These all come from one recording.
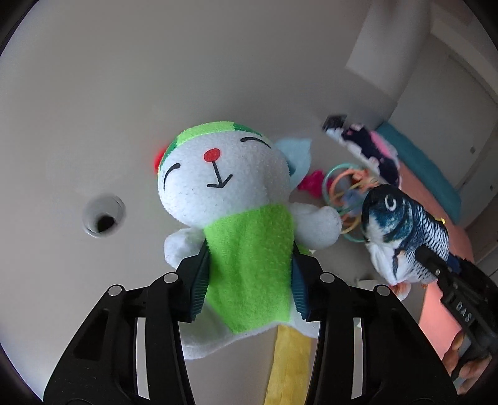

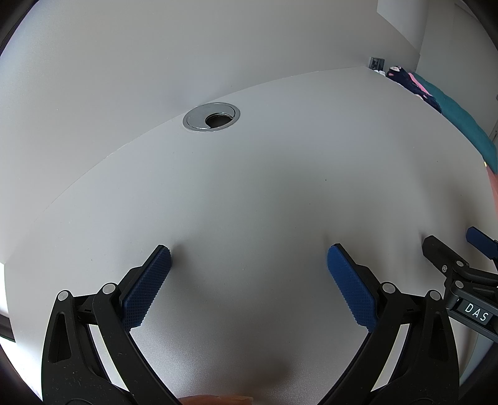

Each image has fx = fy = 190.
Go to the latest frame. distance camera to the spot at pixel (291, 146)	17 centimeters
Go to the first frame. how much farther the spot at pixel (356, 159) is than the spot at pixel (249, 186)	38 centimeters
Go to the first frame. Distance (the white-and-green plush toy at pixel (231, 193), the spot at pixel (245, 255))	3 centimeters
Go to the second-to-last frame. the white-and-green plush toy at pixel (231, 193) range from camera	10 centimeters
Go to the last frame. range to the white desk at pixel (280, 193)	14 centimeters
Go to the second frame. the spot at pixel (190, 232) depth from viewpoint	12 centimeters
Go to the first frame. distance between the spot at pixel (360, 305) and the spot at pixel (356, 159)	52 centimeters
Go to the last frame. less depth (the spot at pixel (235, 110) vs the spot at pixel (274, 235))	The spot at pixel (274, 235)
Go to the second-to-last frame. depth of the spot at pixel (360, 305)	6 centimeters
